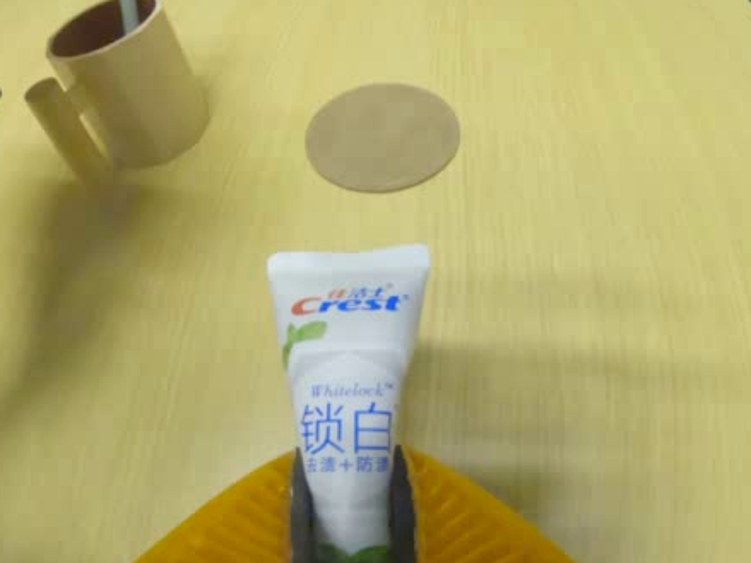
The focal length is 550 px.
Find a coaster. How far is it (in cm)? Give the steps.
Position in the image: (382, 137)
Edges: (305, 137), (461, 137)
Size in the image = 461 - 305 = 156 px
Real size ~ 9.9 cm
Distance = focal length * real size / size in the image = 550 * 9.9 / 156 = 34.9 cm
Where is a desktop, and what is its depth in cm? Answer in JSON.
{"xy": [668, 269], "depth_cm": 26.0}
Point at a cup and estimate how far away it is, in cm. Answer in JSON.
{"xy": [124, 84], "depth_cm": 29.3}
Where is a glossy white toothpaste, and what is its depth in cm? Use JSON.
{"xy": [346, 389], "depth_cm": 13.7}
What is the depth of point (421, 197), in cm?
31.1
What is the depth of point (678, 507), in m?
0.185
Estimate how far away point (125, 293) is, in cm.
29.3
